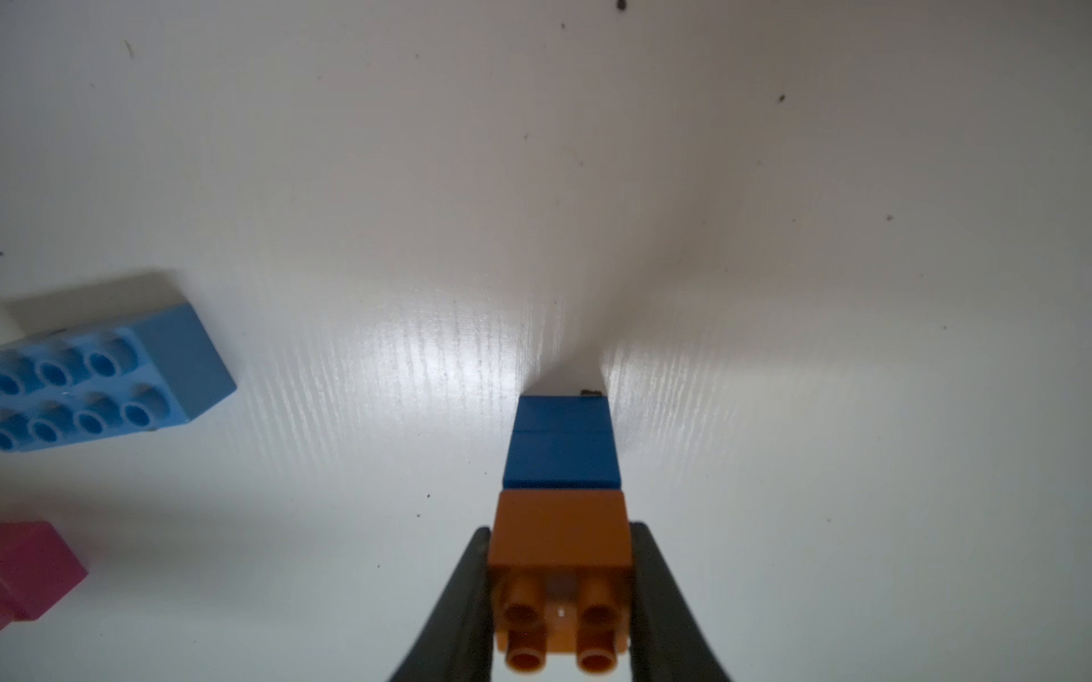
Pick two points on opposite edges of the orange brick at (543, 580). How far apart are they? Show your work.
Actual size ≈ 2.8 cm
Opposite edges: (490, 580), (631, 581)
Apparent size = sqrt((631 - 490)^2 + (581 - 580)^2) = 141 px
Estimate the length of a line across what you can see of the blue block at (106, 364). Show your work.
Actual size ≈ 3.3 cm
Opposite edges: (98, 324), (121, 435)
Apparent size = sqrt((121 - 98)^2 + (435 - 324)^2) = 113 px
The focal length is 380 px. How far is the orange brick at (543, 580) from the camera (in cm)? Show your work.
Distance from the camera = focal length * actual size / apparent size = 380 * 2.8 / 141 = 7.5 cm
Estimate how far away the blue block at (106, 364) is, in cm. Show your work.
Distance from the camera = focal length * actual size / apparent size = 380 * 3.3 / 113 = 11.1 cm
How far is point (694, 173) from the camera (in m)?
0.11
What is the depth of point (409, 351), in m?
0.13
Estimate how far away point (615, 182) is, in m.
0.11
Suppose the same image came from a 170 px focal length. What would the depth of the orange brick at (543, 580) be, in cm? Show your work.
Distance from the camera = focal length * actual size / apparent size = 170 * 2.8 / 141 = 3.4 cm
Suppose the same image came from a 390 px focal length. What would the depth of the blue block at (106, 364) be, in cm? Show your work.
Distance from the camera = focal length * actual size / apparent size = 390 * 3.3 / 113 = 11.4 cm
